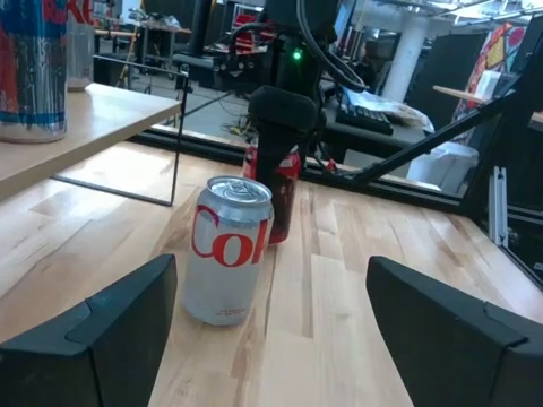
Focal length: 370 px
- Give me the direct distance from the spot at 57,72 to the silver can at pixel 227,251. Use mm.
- Approximately 173 mm
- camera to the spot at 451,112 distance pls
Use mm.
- Approximately 3668 mm
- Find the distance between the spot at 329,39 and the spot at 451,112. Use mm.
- Approximately 3762 mm
